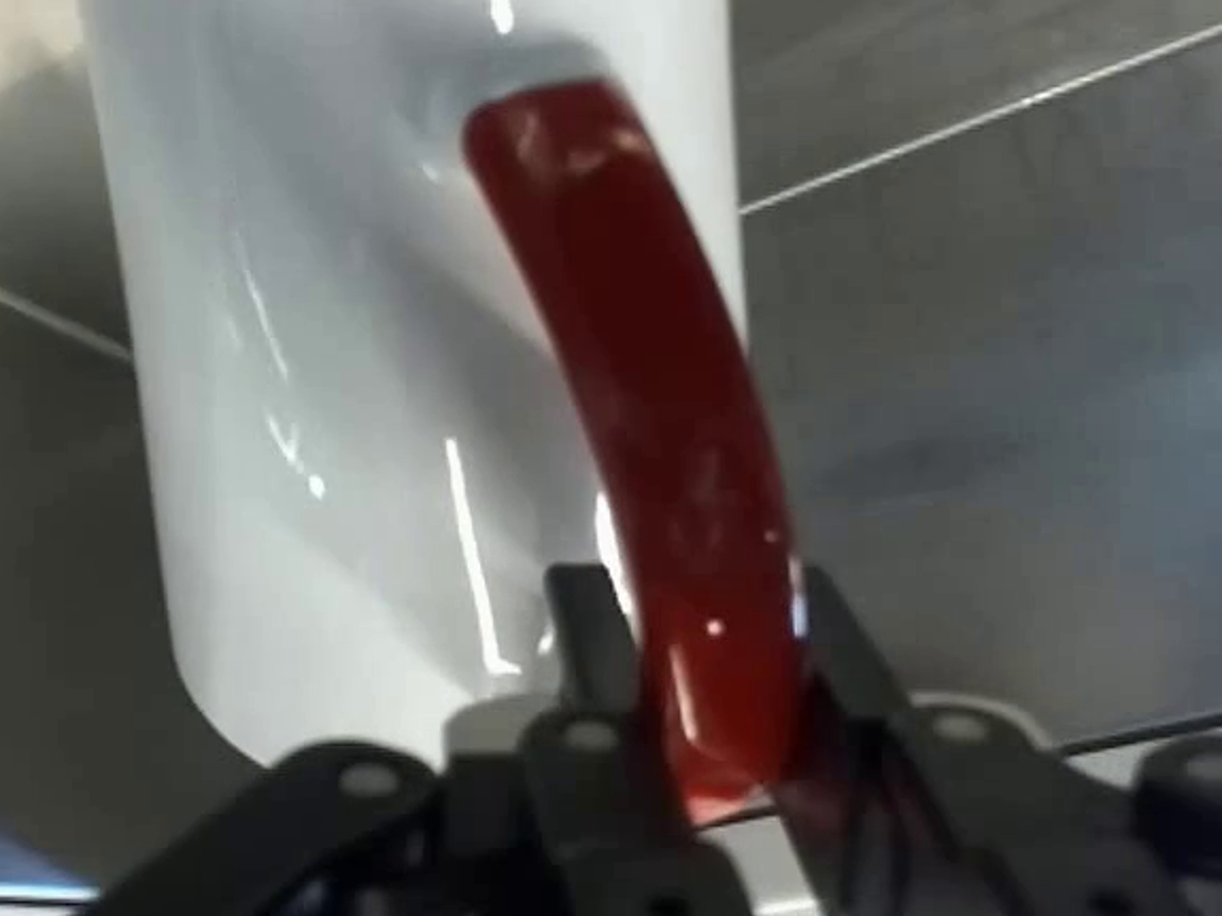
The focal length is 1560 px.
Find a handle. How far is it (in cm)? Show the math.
Location: (674, 332)
Opposite edges: (596, 462), (761, 407)
Span in the image = sqrt((761 - 596)^2 + (462 - 407)^2) = 174 px
Real span: about 1.6 cm
Depth = focal length * real span / span in the image = 1560 * 1.6 / 174 = 14.3 cm
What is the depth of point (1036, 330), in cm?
34.6
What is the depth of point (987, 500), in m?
0.340
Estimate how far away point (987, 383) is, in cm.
34.8
